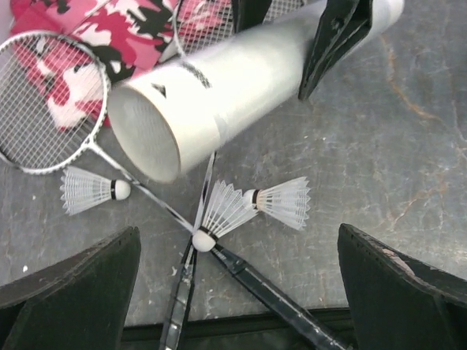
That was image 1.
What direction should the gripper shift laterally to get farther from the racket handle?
left
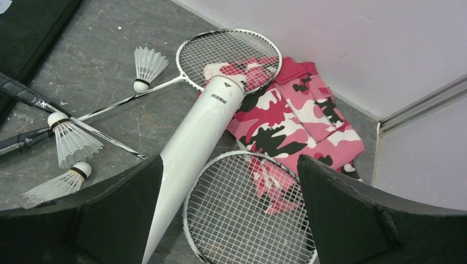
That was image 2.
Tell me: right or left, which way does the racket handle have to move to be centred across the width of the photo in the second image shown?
right
